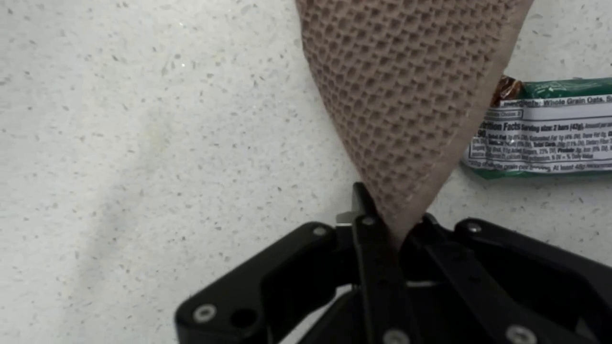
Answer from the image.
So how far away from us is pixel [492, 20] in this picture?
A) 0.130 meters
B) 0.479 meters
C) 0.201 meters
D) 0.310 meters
A) 0.130 meters
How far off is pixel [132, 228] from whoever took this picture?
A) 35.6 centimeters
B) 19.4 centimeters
B) 19.4 centimeters
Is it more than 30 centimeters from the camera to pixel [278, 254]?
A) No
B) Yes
A) No
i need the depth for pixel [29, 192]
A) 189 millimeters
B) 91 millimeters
A) 189 millimeters
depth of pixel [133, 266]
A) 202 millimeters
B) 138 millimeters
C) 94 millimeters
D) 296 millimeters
A) 202 millimeters
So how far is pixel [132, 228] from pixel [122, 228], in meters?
0.006 meters
